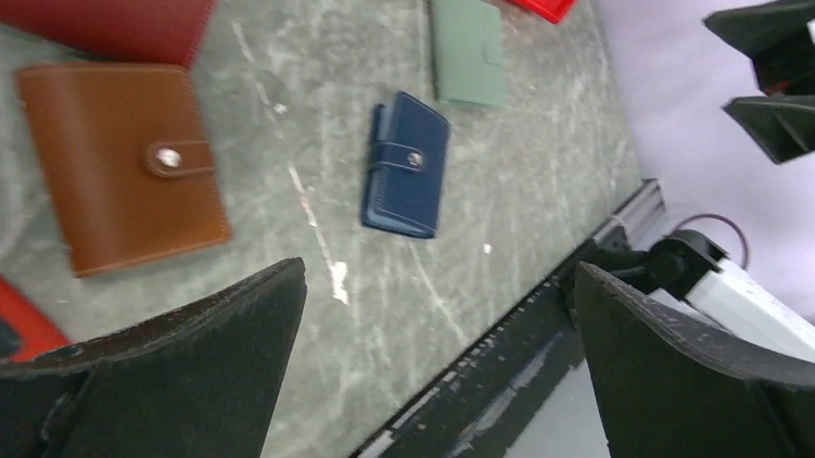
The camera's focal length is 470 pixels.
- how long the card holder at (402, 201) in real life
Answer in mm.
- It comes to about 111 mm.
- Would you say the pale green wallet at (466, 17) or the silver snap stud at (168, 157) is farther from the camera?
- Looks like the pale green wallet.
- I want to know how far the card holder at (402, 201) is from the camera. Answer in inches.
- About 14.6 in.
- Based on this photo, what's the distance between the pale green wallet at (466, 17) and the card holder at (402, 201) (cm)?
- Around 20.2 cm, point to point.
